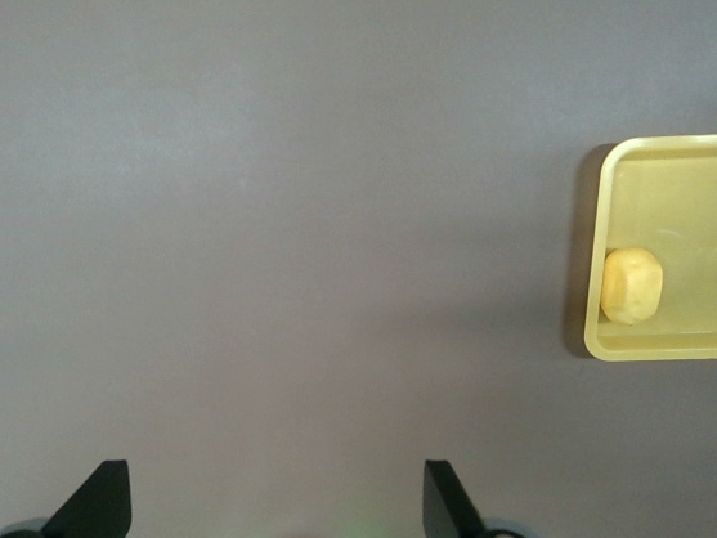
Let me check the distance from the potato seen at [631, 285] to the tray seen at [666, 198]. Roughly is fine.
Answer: 12 centimeters
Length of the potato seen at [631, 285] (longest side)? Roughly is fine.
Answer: 9 centimeters
